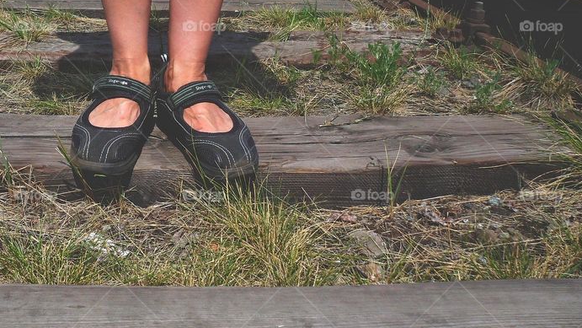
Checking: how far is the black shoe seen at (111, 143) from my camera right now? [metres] about 1.43 m
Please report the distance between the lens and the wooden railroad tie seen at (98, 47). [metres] about 2.09 m
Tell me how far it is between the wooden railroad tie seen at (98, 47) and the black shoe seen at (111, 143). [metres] about 0.69 m
